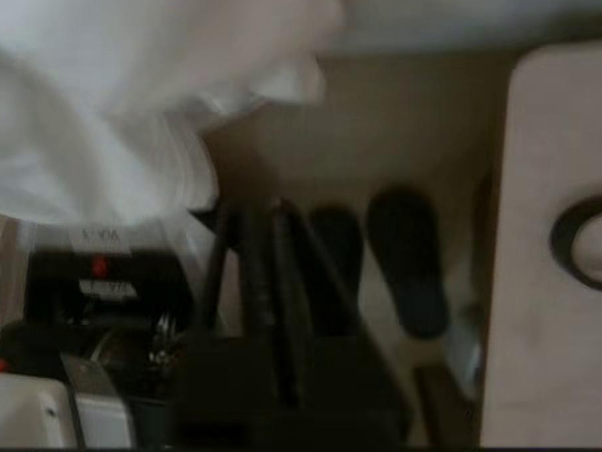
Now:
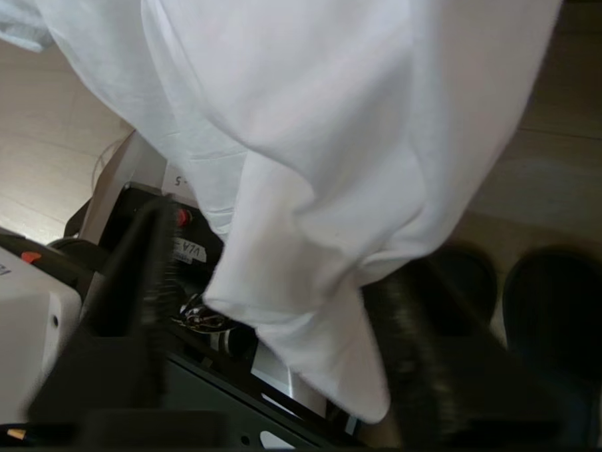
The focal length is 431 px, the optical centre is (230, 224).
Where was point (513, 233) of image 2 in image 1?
[359, 186]
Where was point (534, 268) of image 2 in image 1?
[380, 207]
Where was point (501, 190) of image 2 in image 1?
[342, 155]
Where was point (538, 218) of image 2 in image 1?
[373, 170]
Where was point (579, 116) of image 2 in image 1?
[378, 87]
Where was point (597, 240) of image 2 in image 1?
[413, 175]
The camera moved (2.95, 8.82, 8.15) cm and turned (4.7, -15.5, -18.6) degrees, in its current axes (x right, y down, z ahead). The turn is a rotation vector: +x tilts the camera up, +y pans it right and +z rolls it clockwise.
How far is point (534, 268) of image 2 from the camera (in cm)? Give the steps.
Same point in image 1: (380, 207)
Lens distortion: small
Without the rotation = (380, 207) rotated by (-4.7, 15.5, 18.6) degrees = (518, 319)
Shift in y = 319 - 268 = 51 px
Pixels from centre = 319 - 224 = 95 px
Depth = (focal length × move down - pixels from centre × move ahead) / shift = (431 × 8.82 - 95 × 8.15) / 51 = (3801.42 - 774.25) / 51 = 3027.17 / 51 = 59.4 cm
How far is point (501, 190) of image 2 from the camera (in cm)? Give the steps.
Same point in image 1: (342, 155)
Lens distortion: small
Without the rotation = (342, 155) rotated by (-4.7, 15.5, 18.6) degrees = (489, 248)
Shift in y = 248 - 190 = 58 px
Pixels from centre = 248 - 224 = 24 px
Depth = (focal length × move down - pixels from centre × move ahead) / shift = (431 × 8.82 - 24 × 8.15) / 58 = (3801.42 - 195.6) / 58 = 3605.82 / 58 = 62.2 cm
